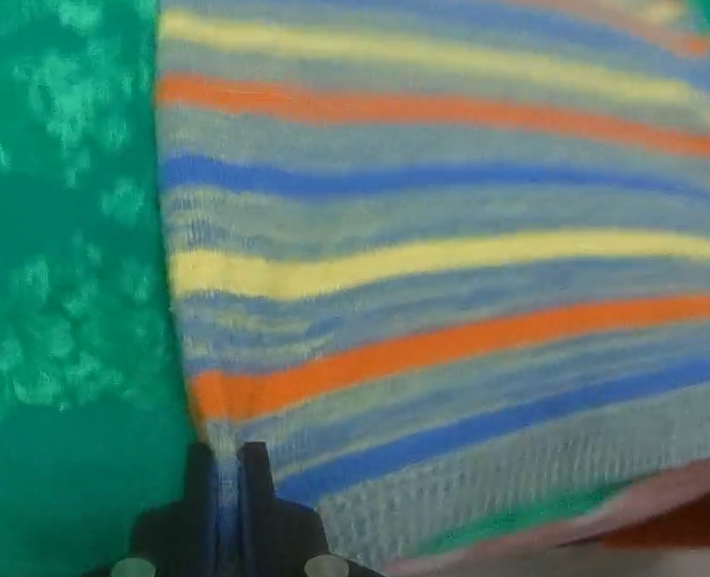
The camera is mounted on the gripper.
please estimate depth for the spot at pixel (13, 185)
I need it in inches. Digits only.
5.0
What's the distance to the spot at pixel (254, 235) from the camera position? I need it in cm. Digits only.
14.3
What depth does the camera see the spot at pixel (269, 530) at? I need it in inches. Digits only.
3.4
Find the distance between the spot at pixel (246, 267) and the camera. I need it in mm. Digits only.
139
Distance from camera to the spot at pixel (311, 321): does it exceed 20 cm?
no
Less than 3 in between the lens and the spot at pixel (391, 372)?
no
